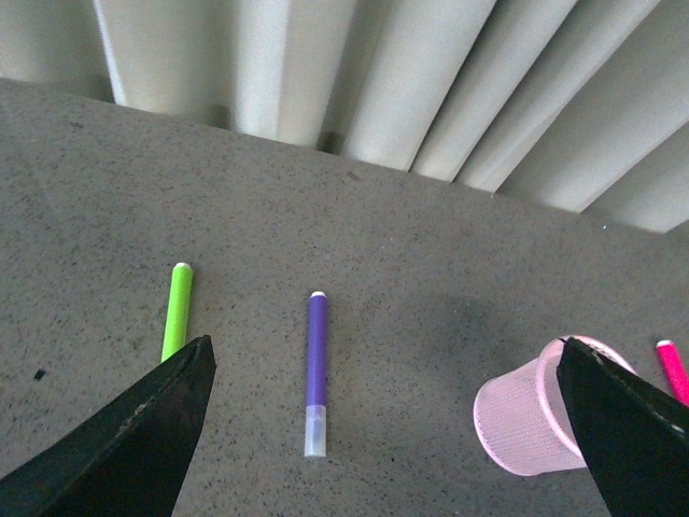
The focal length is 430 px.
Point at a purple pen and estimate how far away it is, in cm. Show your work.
Position in the image: (314, 438)
Edges: (315, 456), (316, 292)
Size in pixels = sqrt((316 - 315)^2 + (456 - 292)^2) = 164 px
Actual size ≈ 13.1 cm
Distance = focal length * actual size / size in pixels = 430 * 13.1 / 164 = 34.3 cm
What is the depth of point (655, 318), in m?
0.487
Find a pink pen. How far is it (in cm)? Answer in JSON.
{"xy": [665, 349], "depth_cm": 45.2}
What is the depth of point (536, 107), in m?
0.415
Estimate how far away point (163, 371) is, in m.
0.084
